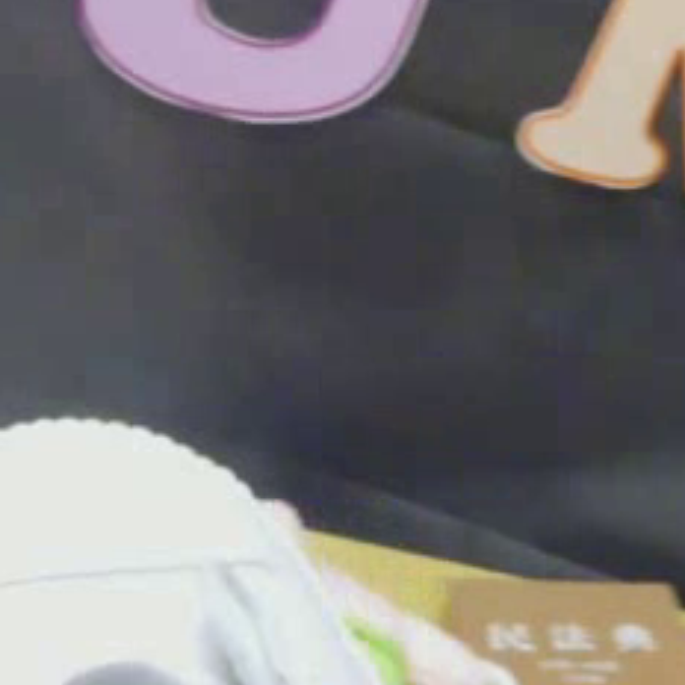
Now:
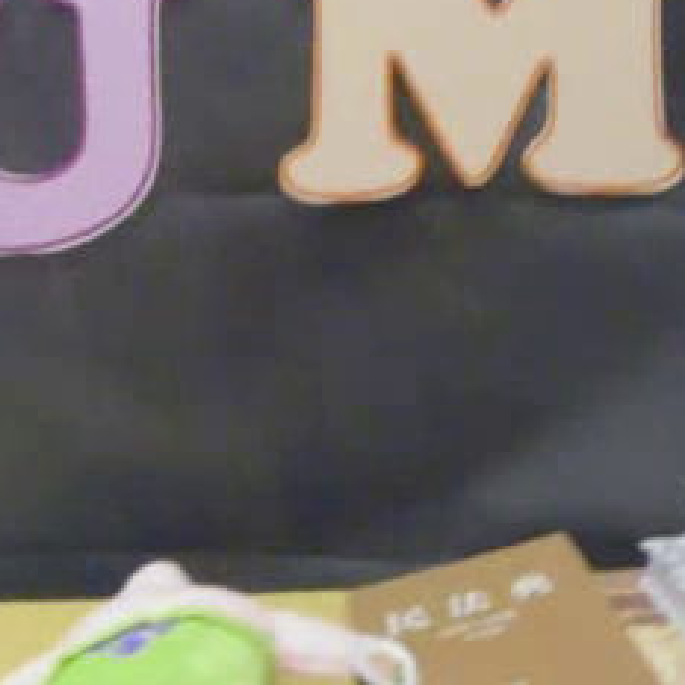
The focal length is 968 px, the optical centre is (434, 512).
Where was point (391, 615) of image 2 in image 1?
[493, 626]
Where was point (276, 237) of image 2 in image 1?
[482, 185]
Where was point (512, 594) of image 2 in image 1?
[614, 641]
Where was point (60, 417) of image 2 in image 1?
[185, 301]
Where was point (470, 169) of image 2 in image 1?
out of view
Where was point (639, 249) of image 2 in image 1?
out of view
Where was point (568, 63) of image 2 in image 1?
out of view
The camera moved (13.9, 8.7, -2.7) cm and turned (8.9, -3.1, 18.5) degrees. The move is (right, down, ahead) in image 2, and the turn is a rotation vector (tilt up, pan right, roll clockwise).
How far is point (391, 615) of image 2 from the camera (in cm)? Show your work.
In image 1: (493, 626)
Lens distortion: too large to triangulate
Estimated depth ≈ 66.4 cm
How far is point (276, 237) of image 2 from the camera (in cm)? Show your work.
In image 1: (482, 185)
Lens distortion: too large to triangulate
Estimated depth ≈ 79.0 cm
